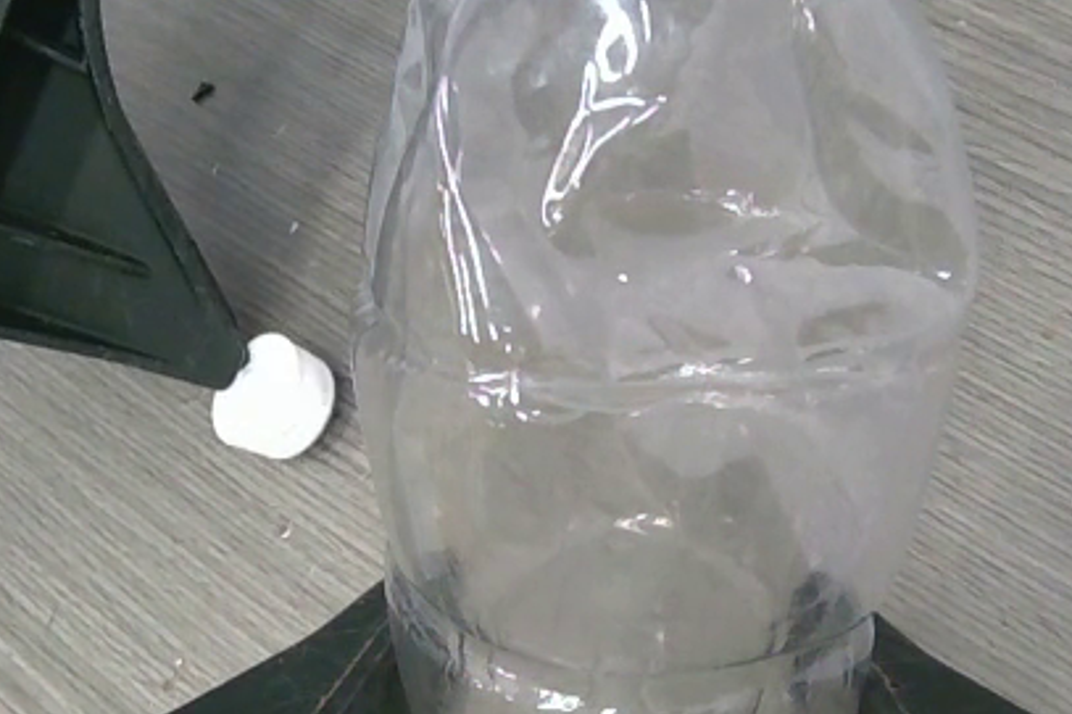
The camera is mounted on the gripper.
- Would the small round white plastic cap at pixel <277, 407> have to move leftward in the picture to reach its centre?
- No.
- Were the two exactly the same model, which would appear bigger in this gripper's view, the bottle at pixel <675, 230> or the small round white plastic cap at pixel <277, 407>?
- The bottle.
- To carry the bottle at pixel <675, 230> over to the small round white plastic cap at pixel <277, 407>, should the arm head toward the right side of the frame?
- No.
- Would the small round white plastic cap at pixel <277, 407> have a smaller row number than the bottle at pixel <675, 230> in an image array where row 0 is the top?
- No.
